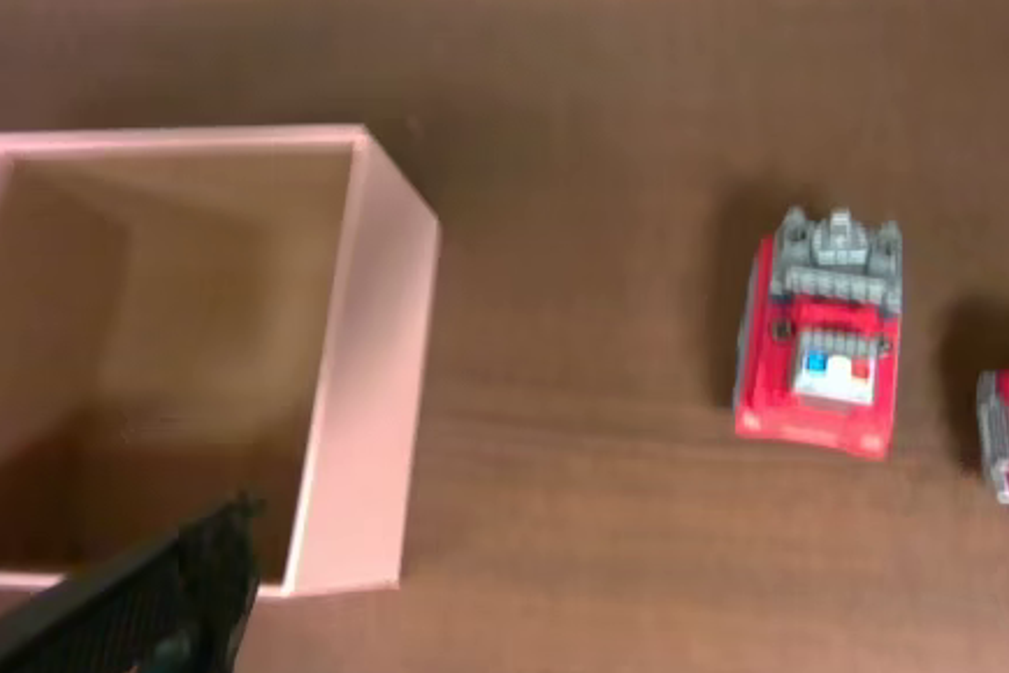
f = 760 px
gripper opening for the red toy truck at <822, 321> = 70 millimeters
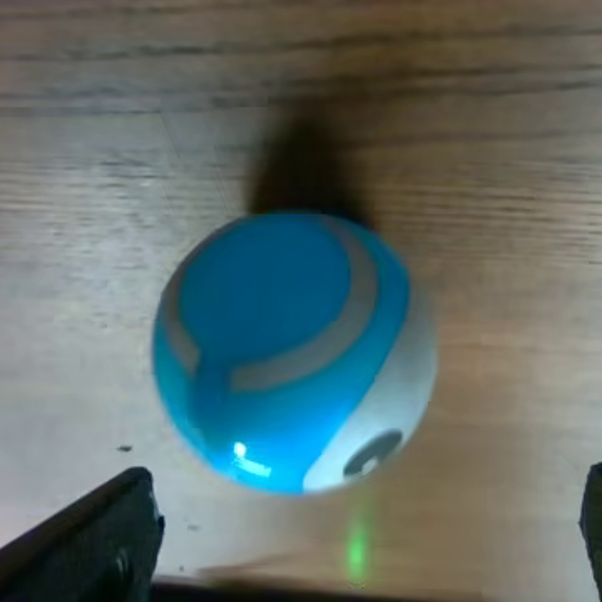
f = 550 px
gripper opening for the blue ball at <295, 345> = 55 millimeters
